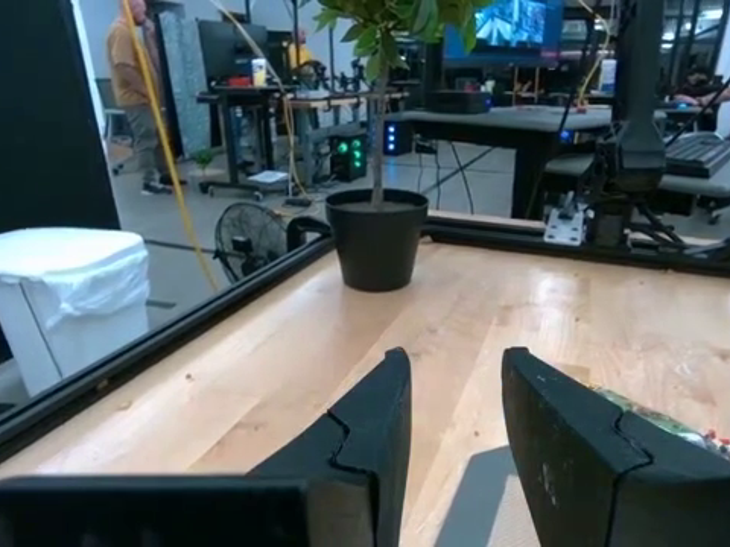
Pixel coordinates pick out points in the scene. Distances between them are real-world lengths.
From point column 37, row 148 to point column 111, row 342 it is 101.7 centimetres.
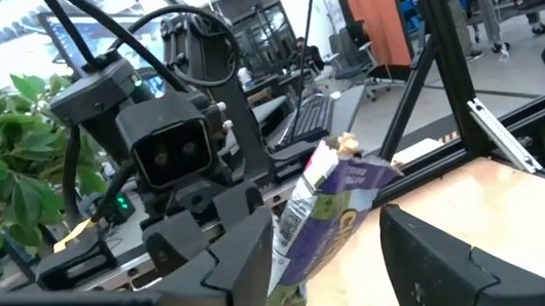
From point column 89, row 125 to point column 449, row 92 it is 53.6 centimetres.
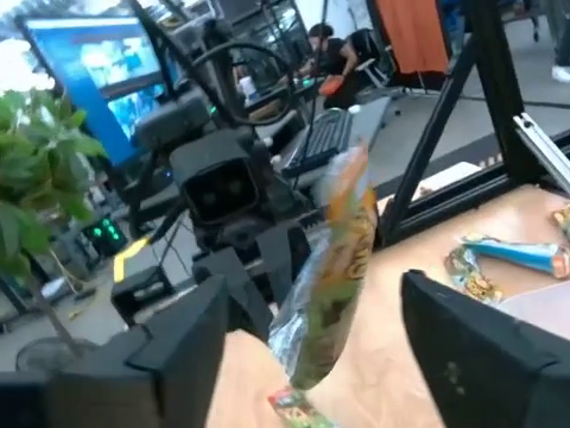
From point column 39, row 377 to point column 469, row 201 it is 63.4 centimetres.
